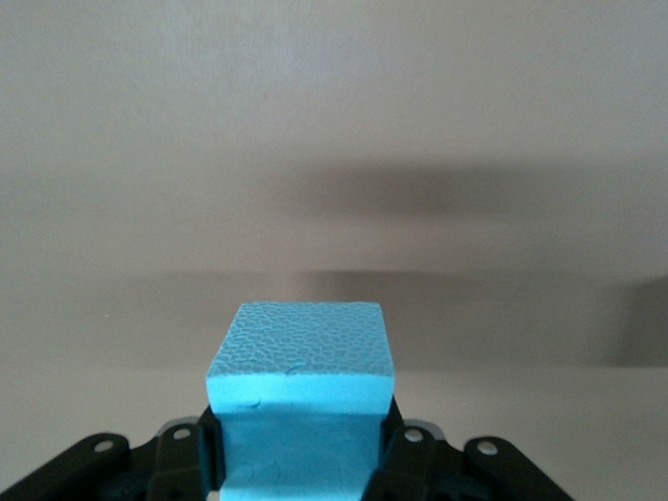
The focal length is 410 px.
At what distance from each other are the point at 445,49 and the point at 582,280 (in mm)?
164

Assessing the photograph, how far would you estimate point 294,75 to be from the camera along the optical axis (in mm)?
223

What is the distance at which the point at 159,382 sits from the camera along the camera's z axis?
0.971 feet

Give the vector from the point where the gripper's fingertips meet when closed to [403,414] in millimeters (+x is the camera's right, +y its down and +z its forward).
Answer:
(60, 60, 132)

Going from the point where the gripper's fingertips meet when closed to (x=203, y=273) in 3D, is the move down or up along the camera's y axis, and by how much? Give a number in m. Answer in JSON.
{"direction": "up", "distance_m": 0.045}

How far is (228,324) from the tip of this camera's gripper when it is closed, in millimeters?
130

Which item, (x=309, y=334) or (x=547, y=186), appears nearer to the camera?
(x=309, y=334)

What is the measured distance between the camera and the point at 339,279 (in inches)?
10.33

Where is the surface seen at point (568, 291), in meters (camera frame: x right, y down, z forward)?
(0.148, 0.025, 0.256)

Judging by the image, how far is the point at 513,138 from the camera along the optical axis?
0.228m

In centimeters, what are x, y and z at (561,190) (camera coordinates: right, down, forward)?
(13.2, -3.6, 23.5)

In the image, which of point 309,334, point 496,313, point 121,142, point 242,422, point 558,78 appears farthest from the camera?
point 496,313

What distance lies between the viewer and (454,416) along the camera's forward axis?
29.3cm

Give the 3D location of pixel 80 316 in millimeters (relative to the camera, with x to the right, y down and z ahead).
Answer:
(-178, 45, 280)

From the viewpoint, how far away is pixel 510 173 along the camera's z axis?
0.235m

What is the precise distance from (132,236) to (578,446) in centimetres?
34.9

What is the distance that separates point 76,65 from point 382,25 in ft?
0.564

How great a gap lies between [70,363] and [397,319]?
0.786 ft

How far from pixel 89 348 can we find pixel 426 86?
0.939 ft

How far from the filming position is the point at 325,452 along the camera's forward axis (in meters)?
0.126

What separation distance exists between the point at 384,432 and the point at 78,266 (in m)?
0.238

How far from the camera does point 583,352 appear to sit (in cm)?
27.0

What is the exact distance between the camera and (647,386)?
0.910 ft

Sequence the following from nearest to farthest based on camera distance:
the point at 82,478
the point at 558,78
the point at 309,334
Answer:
the point at 82,478
the point at 309,334
the point at 558,78

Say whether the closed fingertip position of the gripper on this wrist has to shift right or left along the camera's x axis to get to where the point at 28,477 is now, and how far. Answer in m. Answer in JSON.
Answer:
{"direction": "left", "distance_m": 0.063}

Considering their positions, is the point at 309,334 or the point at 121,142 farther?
the point at 121,142
